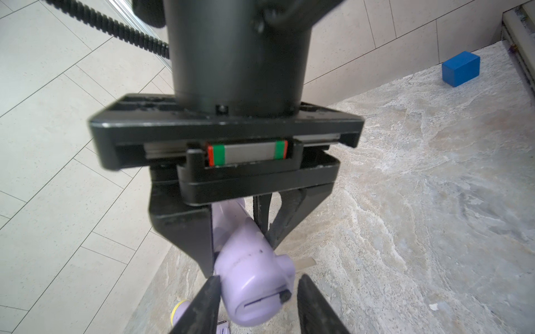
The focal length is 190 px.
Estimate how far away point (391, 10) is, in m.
0.359
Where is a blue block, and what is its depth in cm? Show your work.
Pixel: (461, 67)
Edges: (455, 56), (467, 81)
Apparent size = √((467 - 455)² + (81 - 56)²) = 28 px
Physical size ≈ 4.0 cm
Distance = focal length · physical size / apparent size = 190 · 4.0 / 28 = 27.1 cm
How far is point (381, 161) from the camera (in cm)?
29.8
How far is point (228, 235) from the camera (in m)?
0.120
